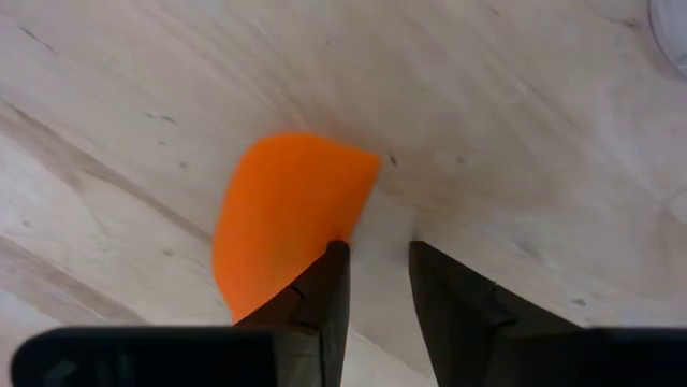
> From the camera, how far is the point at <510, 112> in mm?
92
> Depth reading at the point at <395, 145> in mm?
97
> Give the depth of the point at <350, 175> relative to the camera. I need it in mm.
100
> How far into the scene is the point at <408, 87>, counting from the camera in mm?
92
